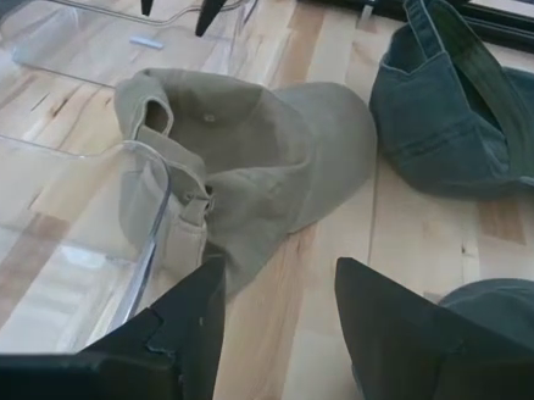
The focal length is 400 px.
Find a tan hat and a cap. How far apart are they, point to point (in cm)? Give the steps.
Tan hat: at (267, 150), depth ≈ 31.5 cm
Cap: at (466, 129), depth ≈ 30.3 cm
Difference in the image plane ≈ 15.4 cm
Depth difference = 31.5 - 30.3 = 1.2 cm
Total distance = √(difference in the image plane² + depth difference²) = √(15.4² + 1.2²) = 15.4 cm
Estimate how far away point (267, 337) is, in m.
0.263
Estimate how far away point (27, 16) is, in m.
0.373
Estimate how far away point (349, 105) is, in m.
0.356
